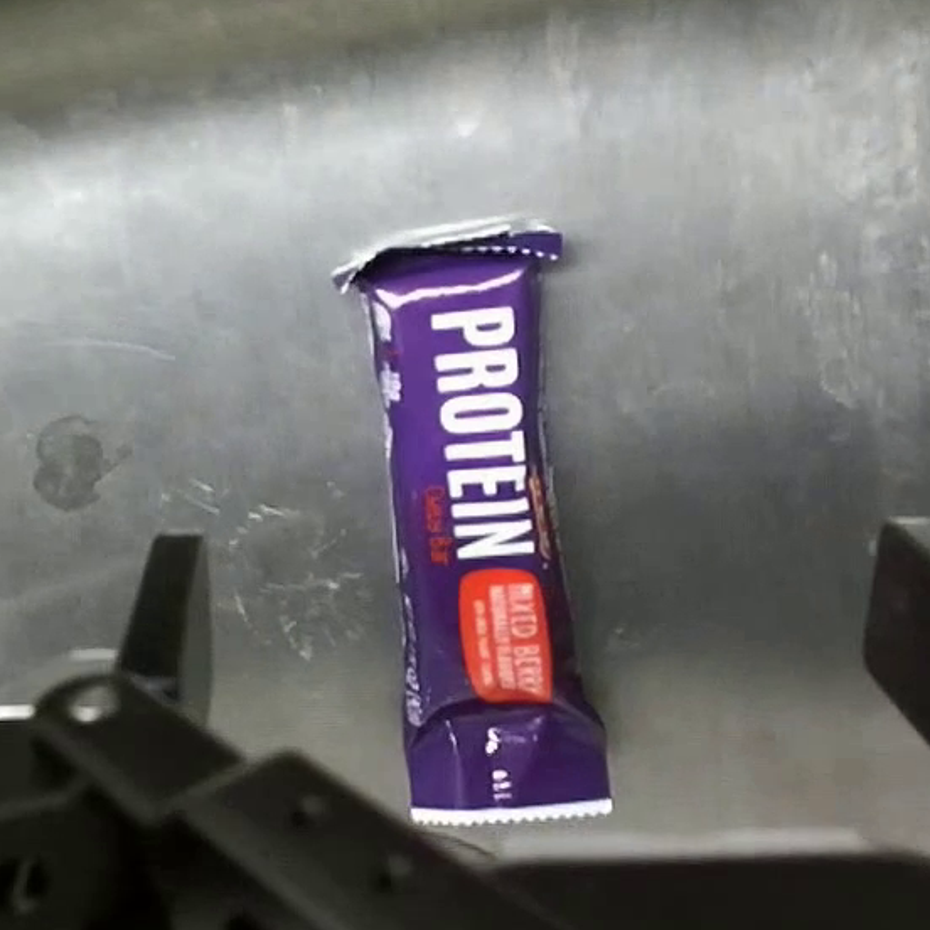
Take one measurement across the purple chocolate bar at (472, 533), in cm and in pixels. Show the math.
Physical size ≈ 14.0 cm
Endpoints: (446, 226), (497, 820)
Size in the image = √((497 - 446)² + (820 - 226)²) = 596 px
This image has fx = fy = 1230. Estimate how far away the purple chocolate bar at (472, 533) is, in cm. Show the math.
Distance = focal length · physical size / size in the image = 1230 · 14.0 / 596 = 28.9 cm
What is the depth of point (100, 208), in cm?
29.1
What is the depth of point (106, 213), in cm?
29.1
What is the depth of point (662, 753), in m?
0.30
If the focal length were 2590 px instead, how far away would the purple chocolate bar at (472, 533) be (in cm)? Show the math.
Distance = focal length · physical size / size in the image = 2590 · 14.0 / 596 = 60.8 cm
